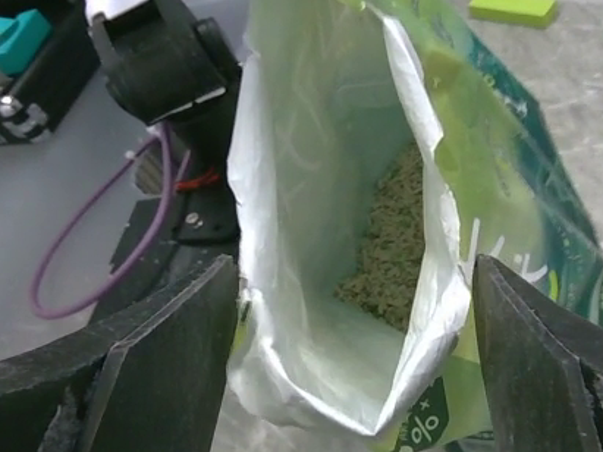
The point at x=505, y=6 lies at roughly 0.483 m from the camera.
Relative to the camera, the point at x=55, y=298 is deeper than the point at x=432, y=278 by 0.365 m.
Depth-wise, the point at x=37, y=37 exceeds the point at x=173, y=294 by 0.537 m.
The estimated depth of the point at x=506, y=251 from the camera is 0.159 m.
